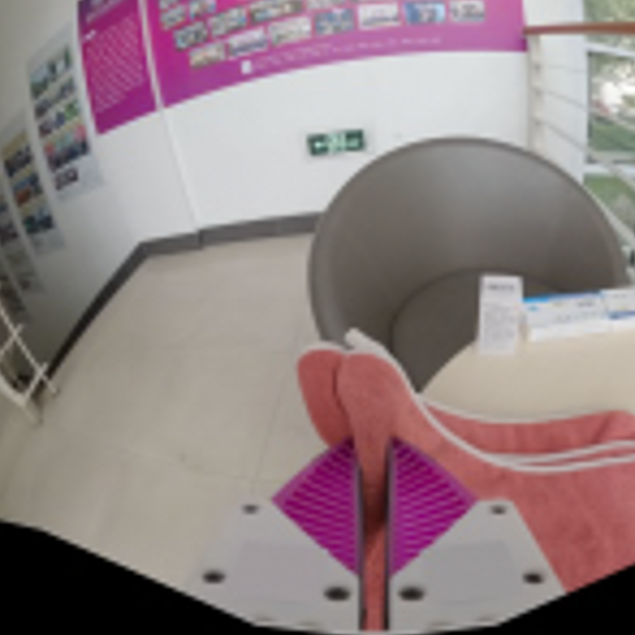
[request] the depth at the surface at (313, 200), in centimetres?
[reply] Roughly 226.1 cm.
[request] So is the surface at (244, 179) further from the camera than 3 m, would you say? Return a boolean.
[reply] False
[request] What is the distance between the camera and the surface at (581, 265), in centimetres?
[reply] Roughly 80.2 cm.
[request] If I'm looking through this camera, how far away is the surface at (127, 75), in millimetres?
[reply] Roughly 1835 mm.
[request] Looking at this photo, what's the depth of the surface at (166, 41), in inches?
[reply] Roughly 66.2 in.
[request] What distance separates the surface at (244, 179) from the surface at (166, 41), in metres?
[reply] Roughly 1.092 m.
